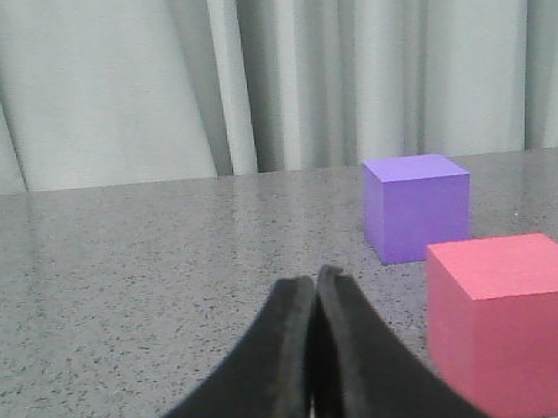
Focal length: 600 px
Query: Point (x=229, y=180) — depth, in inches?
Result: 25.3 in from the camera.
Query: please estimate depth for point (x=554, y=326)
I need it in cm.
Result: Somewhere near 24.2 cm.
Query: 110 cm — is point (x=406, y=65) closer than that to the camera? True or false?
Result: true
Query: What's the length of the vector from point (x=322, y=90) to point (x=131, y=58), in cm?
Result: About 20.6 cm apart.
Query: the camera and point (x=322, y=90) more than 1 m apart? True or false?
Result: false
